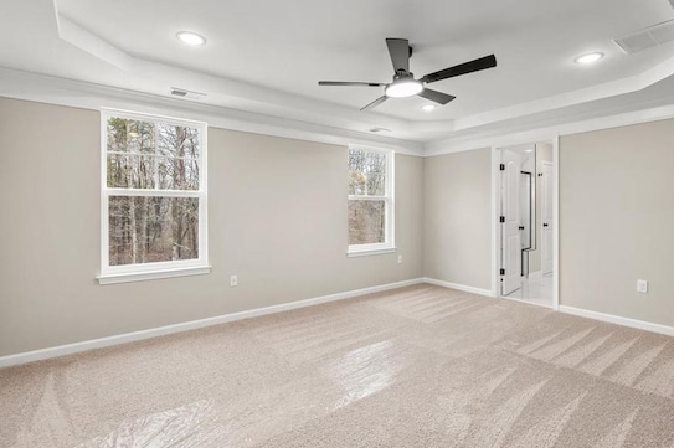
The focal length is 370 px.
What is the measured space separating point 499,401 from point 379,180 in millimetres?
3836

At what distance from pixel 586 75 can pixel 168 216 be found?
4.31 m

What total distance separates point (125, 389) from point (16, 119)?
2343 mm

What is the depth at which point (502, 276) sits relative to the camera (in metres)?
5.37

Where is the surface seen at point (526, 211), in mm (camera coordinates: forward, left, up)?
(6755, -3494, 233)

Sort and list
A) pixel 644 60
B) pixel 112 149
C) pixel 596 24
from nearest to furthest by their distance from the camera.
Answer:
pixel 596 24 → pixel 644 60 → pixel 112 149

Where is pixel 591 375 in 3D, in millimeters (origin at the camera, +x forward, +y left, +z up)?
(2846, -1958, -1162)

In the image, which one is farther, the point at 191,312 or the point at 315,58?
the point at 191,312

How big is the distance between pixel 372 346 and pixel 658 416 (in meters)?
2.05

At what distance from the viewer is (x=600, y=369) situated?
2959mm

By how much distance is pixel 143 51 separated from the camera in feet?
9.81

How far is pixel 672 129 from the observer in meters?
3.68

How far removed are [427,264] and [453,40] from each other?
4214mm

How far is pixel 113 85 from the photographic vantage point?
333 centimetres

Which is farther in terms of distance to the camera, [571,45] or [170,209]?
[170,209]

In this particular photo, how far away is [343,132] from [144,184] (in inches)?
102

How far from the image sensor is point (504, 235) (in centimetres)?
539

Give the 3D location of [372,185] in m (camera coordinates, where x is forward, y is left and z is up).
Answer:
(5.73, -0.56, 0.60)

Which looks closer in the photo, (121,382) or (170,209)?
(121,382)

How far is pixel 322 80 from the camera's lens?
356cm

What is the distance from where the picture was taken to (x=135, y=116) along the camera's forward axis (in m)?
3.67

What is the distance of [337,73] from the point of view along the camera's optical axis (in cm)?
342

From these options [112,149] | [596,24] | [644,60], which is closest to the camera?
[596,24]
